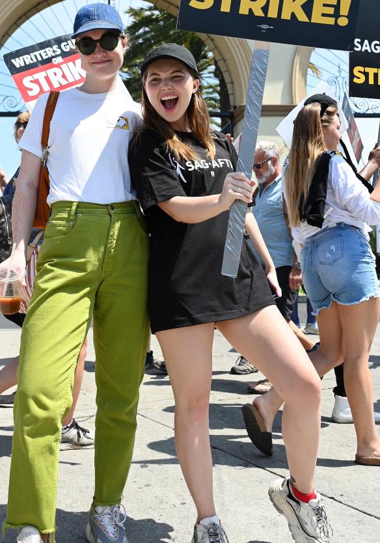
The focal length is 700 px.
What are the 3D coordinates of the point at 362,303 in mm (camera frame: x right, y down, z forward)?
(851, 151, 3548)

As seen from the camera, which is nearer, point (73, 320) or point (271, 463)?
point (73, 320)

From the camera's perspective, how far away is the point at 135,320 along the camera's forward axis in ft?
8.21

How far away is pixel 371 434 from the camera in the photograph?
3568 mm

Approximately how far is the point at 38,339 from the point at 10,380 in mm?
1555

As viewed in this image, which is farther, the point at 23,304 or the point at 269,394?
the point at 269,394

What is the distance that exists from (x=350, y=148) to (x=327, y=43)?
57.3 inches

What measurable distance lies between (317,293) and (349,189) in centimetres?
57

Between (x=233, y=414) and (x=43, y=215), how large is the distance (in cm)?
244

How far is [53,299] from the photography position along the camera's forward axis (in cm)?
235

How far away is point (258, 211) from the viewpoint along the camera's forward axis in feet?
18.9

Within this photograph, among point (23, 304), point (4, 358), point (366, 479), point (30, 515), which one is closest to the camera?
point (30, 515)

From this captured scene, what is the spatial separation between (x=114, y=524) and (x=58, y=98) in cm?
155

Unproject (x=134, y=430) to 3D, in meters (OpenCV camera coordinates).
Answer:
(-0.20, 0.57, 2.60)

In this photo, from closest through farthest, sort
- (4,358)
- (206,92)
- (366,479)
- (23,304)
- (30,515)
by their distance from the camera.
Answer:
(30,515), (23,304), (366,479), (4,358), (206,92)

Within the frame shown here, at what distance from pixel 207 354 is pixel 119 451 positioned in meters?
0.48

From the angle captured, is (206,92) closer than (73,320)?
No

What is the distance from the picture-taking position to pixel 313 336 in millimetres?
8084

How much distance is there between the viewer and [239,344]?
2.50 meters

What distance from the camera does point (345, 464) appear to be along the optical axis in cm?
362

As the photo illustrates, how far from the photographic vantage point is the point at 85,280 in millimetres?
2401

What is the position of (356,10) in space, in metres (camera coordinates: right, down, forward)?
(0.63, -0.98, 2.60)

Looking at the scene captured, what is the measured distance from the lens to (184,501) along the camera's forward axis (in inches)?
121
